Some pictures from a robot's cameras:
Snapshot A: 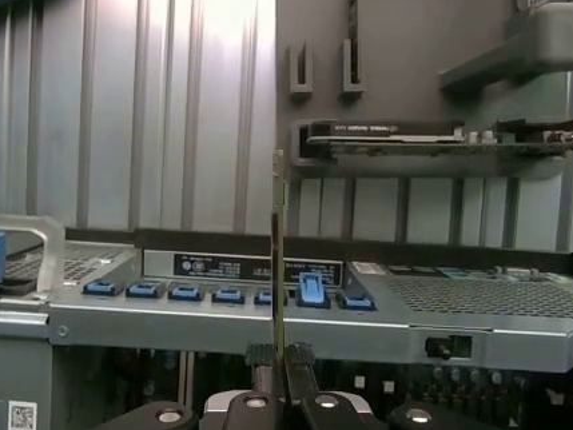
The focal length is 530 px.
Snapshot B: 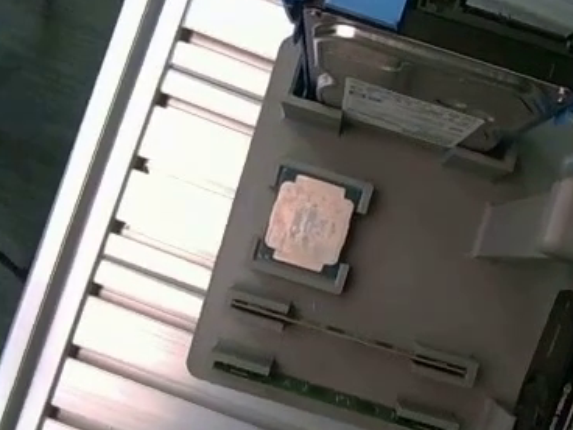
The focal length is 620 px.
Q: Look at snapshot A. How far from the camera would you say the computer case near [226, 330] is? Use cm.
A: 22.5 centimetres
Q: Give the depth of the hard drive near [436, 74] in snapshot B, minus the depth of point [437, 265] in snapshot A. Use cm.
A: -15.8 centimetres
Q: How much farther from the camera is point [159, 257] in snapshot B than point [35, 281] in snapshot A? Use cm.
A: 11.9 centimetres
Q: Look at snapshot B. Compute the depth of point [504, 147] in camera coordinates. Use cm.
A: 31.5 centimetres
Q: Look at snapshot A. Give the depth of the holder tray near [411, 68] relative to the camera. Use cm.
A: 37.7 centimetres
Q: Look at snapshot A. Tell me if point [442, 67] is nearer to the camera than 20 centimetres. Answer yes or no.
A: no
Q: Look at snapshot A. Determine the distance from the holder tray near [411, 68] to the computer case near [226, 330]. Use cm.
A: 24.4 centimetres
